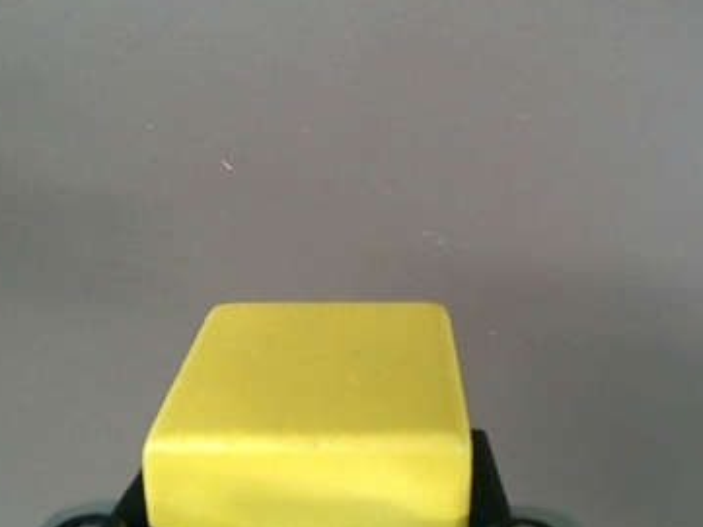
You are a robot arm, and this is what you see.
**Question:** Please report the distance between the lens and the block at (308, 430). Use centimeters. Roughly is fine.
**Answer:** 12 cm.

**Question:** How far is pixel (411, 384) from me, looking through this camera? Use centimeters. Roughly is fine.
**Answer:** 13 cm.

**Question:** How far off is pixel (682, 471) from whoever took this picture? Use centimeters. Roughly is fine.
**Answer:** 39 cm.

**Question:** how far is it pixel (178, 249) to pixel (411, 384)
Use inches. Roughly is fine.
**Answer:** 10 in.

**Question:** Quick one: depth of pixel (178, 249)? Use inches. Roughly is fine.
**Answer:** 15 in.

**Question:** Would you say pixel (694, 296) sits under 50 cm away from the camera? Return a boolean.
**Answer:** True

